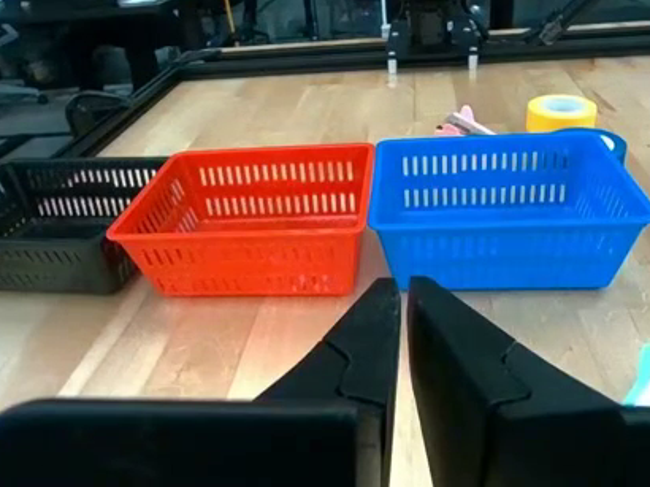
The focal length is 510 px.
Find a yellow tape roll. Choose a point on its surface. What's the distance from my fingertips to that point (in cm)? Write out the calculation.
Where the fingertips would meet: pixel (399, 300), depth ≈ 11.0 cm
Yellow tape roll: pixel (557, 111), depth ≈ 44.2 cm
Forward = object depth - fingertip depth = 44.2 - 11.0 = 33.2 cm
Right of the fingertips ≈ 16.7 cm
Down from the fingertips ≈ -10.4 cm
Distance = √(forward² + right² + down²) = √(33.2² + 16.7² + (-10.4)²) = 38.6 cm
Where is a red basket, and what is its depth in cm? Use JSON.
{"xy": [240, 203], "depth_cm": 40.1}
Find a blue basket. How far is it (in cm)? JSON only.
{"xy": [539, 229], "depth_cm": 27.6}
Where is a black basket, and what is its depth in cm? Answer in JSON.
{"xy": [59, 205], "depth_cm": 42.2}
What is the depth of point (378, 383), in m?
0.063
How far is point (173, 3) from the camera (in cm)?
201.3
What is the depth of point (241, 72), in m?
0.753
